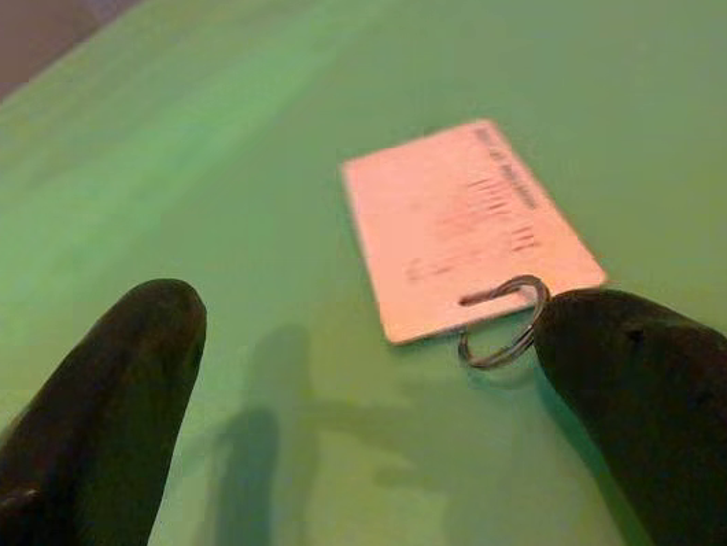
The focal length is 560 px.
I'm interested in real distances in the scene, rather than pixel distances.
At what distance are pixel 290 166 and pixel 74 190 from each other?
0.12 metres

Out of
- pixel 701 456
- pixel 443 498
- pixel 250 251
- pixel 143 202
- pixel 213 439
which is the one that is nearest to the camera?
pixel 701 456

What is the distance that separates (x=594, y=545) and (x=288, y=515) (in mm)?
61

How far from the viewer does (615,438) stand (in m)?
0.09

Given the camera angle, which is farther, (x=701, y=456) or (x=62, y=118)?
(x=62, y=118)

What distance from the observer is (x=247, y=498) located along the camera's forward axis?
0.12 m

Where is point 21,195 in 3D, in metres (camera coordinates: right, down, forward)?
(-0.174, -0.039, 0.271)

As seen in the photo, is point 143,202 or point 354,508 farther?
point 143,202

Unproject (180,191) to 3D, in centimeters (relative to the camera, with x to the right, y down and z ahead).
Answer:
(-7.6, -3.4, 22.6)

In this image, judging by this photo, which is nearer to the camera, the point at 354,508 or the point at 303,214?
the point at 354,508

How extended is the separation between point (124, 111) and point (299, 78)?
110 mm

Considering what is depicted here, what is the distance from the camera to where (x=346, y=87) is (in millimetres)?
249

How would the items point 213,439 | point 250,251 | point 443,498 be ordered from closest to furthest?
point 443,498 → point 213,439 → point 250,251

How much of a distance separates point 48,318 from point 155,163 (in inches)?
3.51

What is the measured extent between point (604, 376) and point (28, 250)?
233mm

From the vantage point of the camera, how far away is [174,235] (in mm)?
205

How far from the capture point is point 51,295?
0.20m

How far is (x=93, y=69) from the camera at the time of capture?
38.2 cm

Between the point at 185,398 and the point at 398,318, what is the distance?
60 mm

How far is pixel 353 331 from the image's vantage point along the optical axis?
0.15m

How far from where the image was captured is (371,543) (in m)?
0.11

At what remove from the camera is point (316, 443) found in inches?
5.11

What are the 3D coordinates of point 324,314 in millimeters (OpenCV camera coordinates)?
(-11, 12, 156)
